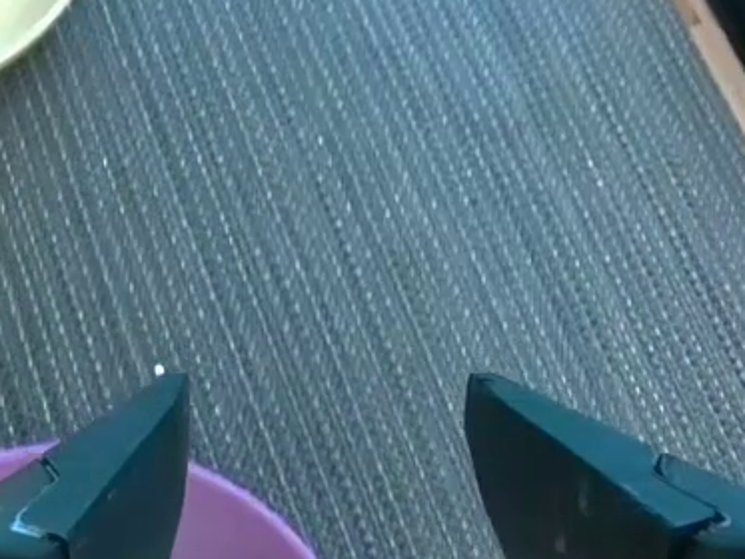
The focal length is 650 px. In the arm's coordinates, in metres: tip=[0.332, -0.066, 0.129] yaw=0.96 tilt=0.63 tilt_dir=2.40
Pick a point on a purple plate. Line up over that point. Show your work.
Purple plate: pixel (244, 522)
Spot straight below the gripper: (274, 448)
Error right in the image ≈ -0.012 m
Error up in the image ≈ -0.025 m
Image right, in the arm's axes = (cos(yaw), sin(yaw)) = (cos(0.96), sin(0.96)) = (0.574, 0.819)
Image up, in the arm's axes = (-sin(yaw), cos(yaw)) = (-0.819, 0.574)
Move = error right × image right + error up × image up = -0.012 × (0.574, 0.819) + (-0.025) × (-0.819, 0.574) = (0.014, -0.024) m
New position = tip + move = (0.332, -0.066) + (0.014, -0.024) = (0.346, -0.090) m
Distance to move = √(0.014² + (-0.024)²) = 0.028 m
Lined up to begin with (within 0.02 m)? 0.028 ≥ 0.02, so no
